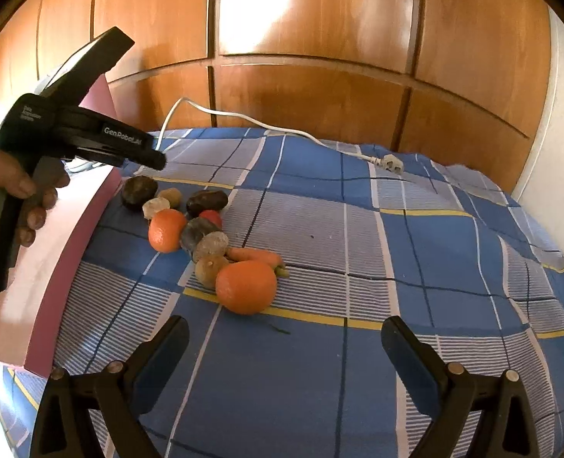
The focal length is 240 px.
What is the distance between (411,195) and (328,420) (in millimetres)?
261

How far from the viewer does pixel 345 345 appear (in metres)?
0.143

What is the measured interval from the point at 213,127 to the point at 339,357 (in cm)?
46.0

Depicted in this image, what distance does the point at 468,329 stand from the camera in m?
0.145

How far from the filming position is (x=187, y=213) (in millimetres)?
244

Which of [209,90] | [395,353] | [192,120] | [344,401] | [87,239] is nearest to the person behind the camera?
[395,353]

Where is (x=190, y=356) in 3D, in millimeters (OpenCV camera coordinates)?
(-60, 81, 129)

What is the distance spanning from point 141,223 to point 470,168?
0.629m

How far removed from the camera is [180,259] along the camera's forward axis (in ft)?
0.638

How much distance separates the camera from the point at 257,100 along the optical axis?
0.425 meters

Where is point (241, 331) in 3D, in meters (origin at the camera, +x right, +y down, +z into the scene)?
(-0.028, 0.069, 0.148)

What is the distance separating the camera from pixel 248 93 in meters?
0.418

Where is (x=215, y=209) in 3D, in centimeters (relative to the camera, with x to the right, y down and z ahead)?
(-6.6, -2.0, 22.8)

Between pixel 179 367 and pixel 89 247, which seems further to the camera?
pixel 89 247

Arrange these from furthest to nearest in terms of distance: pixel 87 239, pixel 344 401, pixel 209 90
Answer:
pixel 209 90
pixel 87 239
pixel 344 401

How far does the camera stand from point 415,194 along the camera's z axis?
26.2cm

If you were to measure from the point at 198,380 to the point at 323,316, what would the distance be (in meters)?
0.097

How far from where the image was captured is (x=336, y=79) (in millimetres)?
374

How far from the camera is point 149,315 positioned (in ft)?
0.486

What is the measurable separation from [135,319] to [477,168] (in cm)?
65.7

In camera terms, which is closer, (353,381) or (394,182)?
(353,381)

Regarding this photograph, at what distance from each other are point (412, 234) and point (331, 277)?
0.121 m
